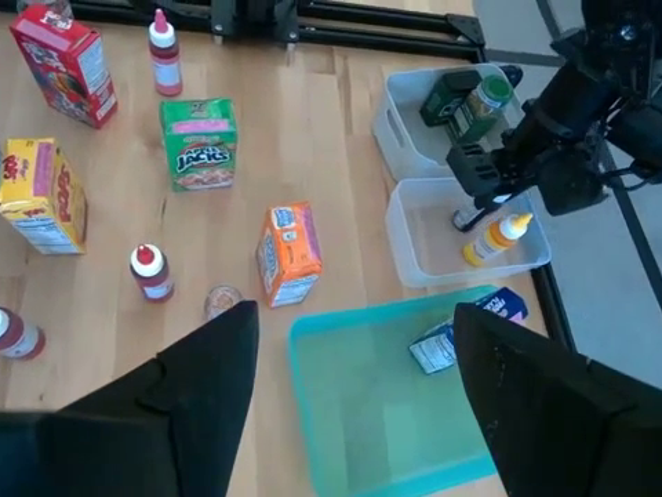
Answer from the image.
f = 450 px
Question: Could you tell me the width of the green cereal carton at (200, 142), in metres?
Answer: The green cereal carton at (200, 142): about 0.072 metres.

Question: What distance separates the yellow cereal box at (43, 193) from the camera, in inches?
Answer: Maybe 15.2 inches.

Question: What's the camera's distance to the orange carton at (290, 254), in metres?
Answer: It's roughly 0.410 metres from the lens.

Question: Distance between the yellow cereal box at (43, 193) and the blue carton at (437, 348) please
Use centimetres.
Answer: Looks like 39.9 centimetres.

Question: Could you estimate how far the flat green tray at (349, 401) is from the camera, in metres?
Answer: Looks like 0.494 metres.

